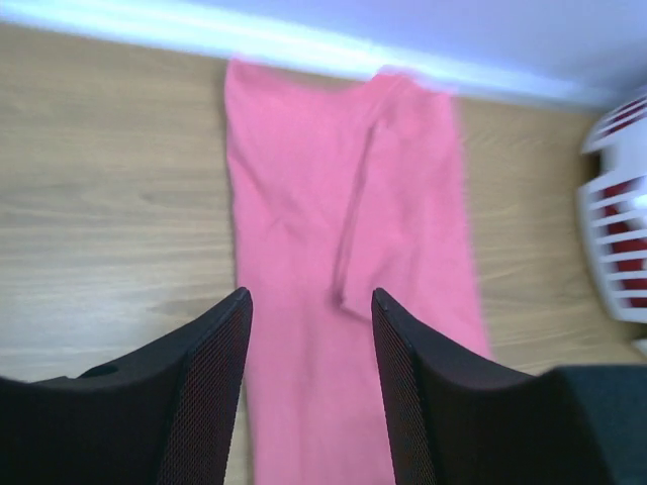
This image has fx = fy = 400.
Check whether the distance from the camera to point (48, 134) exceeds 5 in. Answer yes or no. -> yes
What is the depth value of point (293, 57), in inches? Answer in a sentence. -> Relative to the camera, point (293, 57) sits at a depth of 15.0 in.
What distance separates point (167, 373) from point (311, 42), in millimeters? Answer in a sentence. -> The real-world distance between point (167, 373) and point (311, 42) is approximately 389 mm.
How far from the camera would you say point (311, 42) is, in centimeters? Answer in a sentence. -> Seen from the camera, point (311, 42) lies at a depth of 38.9 cm.
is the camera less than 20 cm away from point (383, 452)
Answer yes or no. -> no
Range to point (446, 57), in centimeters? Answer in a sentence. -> Looking through the camera, point (446, 57) is about 44.6 cm away.
